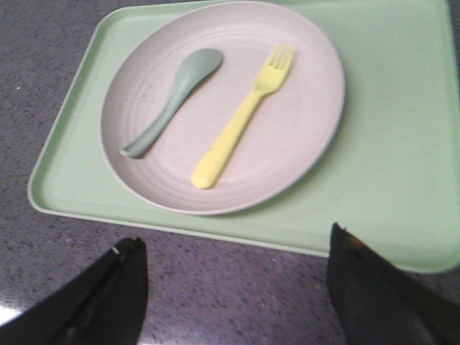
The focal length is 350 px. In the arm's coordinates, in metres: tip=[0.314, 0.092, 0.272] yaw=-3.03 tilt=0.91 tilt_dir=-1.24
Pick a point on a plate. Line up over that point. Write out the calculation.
Plate: at (291, 129)
Where the gripper would land: (300, 317)
Error right in the picture ≈ 0.012 m (measured in the arm's xy plane; from this camera angle, the point appears left of the landing spot)
Error up in the picture ≈ 0.152 m
Picture right, in the arm's axes = (cos(yaw), sin(yaw)) = (cos(-3.03), sin(-3.03)) = (-0.994, -0.111)
Picture up, in the arm's axes = (-sin(yaw), cos(yaw)) = (0.111, -0.994)
Move = error right * picture right + error up * picture up = 0.012 * (-0.994, -0.111) + 0.152 * (0.111, -0.994) = (0.005, -0.152) m
Target = tip + move = (0.314, 0.092) + (0.005, -0.152) = (0.319, -0.060) m
Length of the move = sqrt(0.005^2 + (-0.152)^2) = 0.152 m
Lined up to begin with (within 0.02 m)? 0.152 >= 0.02, so no
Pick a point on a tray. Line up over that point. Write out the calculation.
Tray: at (385, 179)
Where the gripper would land: (300, 317)
Error right in the picture ≈ 0.077 m
Error up in the picture ≈ 0.094 m
Picture right, in the arm's axes = (cos(yaw), sin(yaw)) = (cos(-3.03), sin(-3.03)) = (-0.994, -0.111)
Picture up, in the arm's axes = (-sin(yaw), cos(yaw)) = (0.111, -0.994)
Move = error right * picture right + error up * picture up = 0.077 * (-0.994, -0.111) + 0.094 * (0.111, -0.994) = (-0.066, -0.102) m
Target = tip + move = (0.314, 0.092) + (-0.066, -0.102) = (0.248, -0.010) m
Length of the move = sqrt((-0.066)^2 + (-0.102)^2) = 0.121 m
Lined up to begin with (within 0.02 m)? 0.121 >= 0.02, so no
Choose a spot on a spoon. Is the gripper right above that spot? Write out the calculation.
Spoon: at (203, 61)
Where the gripper would land: (300, 317)
Error right in the picture ≈ -0.066 m
Error up in the picture ≈ 0.240 m
Picture right, in the arm's axes = (cos(yaw), sin(yaw)) = (cos(-3.03), sin(-3.03)) = (-0.994, -0.111)
Picture up, in the arm's axes = (-sin(yaw), cos(yaw)) = (0.111, -0.994)
Move = error right * picture right + error up * picture up = -0.066 * (-0.994, -0.111) + 0.240 * (0.111, -0.994) = (0.092, -0.231) m
Target = tip + move = (0.314, 0.092) + (0.092, -0.231) = (0.406, -0.139) m
Length of the move = sqrt(0.092^2 + (-0.231)^2) = 0.249 m
Lined up (within 0.02 m)? 0.249 >= 0.02, so no
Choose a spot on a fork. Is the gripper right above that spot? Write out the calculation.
Fork: at (272, 75)
Where the gripper would land: (300, 317)
Error right in the picture ≈ 0.000 m
Error up in the picture ≈ 0.213 m
Picture right, in the arm's axes = (cos(yaw), sin(yaw)) = (cos(-3.03), sin(-3.03)) = (-0.994, -0.111)
Picture up, in the arm's axes = (-sin(yaw), cos(yaw)) = (0.111, -0.994)
Move = error right * picture right + error up * picture up = 0.000 * (-0.994, -0.111) + 0.213 * (0.111, -0.994) = (0.024, -0.212) m
Target = tip + move = (0.314, 0.092) + (0.024, -0.212) = (0.338, -0.120) m
Length of the move = sqrt(0.024^2 + (-0.212)^2) = 0.213 m
Lined up (within 0.02 m)? 0.213 >= 0.02, so no
